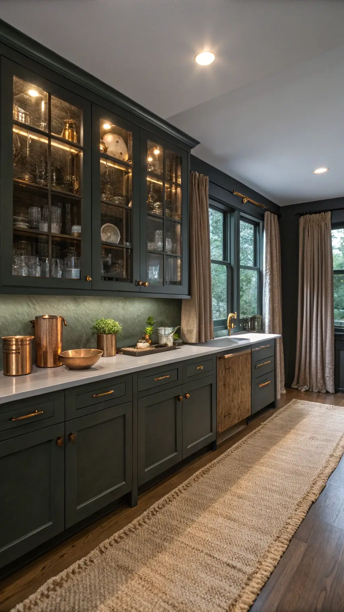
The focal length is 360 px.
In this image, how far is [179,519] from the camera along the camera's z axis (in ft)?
6.86

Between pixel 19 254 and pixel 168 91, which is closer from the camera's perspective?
pixel 19 254

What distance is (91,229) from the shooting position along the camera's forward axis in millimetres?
2262

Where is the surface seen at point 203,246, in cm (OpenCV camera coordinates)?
(30, -57, 344)

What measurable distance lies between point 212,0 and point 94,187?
113 centimetres

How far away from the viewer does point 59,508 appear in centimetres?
178

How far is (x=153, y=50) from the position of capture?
193 cm

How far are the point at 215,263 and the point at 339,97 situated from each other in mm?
2025

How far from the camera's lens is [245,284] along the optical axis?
4867mm

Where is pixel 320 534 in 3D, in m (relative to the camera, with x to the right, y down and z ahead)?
(0.83, 1.28, 2.00)

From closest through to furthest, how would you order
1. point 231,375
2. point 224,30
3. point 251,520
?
1. point 224,30
2. point 251,520
3. point 231,375

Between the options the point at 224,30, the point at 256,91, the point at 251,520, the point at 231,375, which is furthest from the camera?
the point at 231,375

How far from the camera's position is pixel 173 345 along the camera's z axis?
9.90 ft

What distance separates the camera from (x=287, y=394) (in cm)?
495

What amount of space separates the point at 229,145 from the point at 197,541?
316 cm

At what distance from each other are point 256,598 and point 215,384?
5.17 feet

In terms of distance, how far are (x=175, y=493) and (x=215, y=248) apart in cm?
272

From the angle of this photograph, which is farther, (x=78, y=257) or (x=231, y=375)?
(x=231, y=375)

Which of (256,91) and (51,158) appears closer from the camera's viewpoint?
(51,158)

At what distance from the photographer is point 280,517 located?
6.99 ft

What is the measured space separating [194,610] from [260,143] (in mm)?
3400

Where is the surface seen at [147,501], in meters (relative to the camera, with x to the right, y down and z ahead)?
(-0.16, 1.25, 2.29)

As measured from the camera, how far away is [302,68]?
221 centimetres
